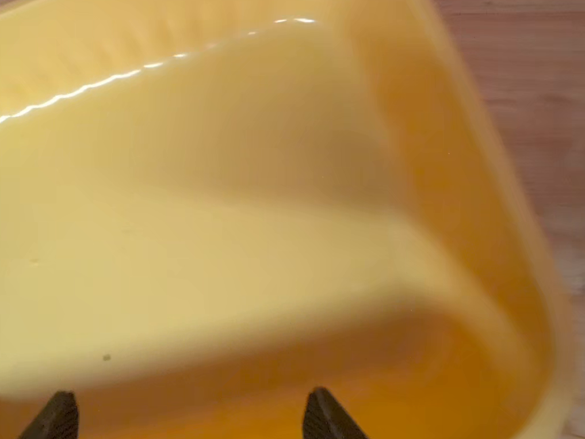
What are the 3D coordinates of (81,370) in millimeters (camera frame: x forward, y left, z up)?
(214, 126, -85)

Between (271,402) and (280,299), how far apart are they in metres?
0.050

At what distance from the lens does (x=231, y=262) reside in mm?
228

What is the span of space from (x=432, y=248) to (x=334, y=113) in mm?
89

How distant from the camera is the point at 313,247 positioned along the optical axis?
23.1 centimetres

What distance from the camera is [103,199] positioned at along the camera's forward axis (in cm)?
22.9

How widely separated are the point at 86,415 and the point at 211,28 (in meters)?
0.236

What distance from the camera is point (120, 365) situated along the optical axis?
216 mm

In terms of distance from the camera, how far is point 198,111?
0.241 m

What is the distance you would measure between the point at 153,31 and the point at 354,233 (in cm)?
16.8

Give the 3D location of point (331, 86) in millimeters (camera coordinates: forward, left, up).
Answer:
(249, -22, 77)

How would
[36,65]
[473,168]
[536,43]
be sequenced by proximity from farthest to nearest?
1. [536,43]
2. [36,65]
3. [473,168]

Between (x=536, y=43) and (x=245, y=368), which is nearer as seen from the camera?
(x=245, y=368)

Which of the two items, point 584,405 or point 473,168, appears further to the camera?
point 584,405

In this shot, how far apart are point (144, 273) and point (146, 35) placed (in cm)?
14.1

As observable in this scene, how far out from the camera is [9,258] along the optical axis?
8.74 inches

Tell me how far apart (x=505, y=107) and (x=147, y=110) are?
214 millimetres

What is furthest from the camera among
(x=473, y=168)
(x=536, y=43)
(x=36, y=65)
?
(x=536, y=43)

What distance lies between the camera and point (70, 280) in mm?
222

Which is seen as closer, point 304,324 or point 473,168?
point 473,168

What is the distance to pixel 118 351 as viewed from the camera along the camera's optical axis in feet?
0.712

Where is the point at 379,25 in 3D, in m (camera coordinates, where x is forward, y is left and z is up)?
(0.225, -0.045, 0.100)

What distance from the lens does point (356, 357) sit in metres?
0.224
